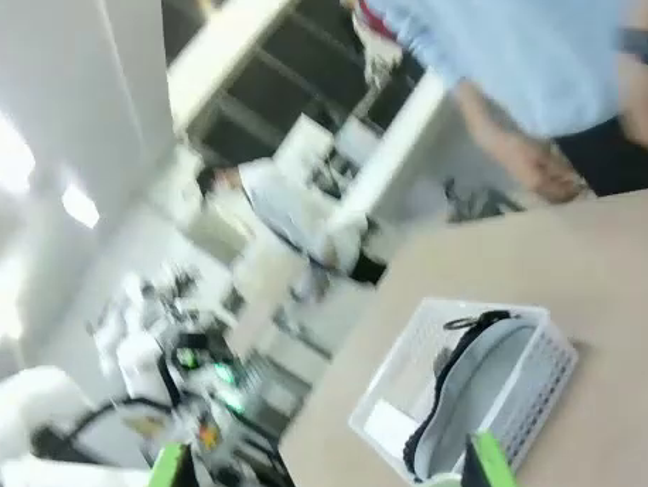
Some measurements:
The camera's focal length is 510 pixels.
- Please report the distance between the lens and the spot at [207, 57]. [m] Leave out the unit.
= 5.018
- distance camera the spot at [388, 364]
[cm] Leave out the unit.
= 70.4
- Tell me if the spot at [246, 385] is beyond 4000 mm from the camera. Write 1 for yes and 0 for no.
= 0
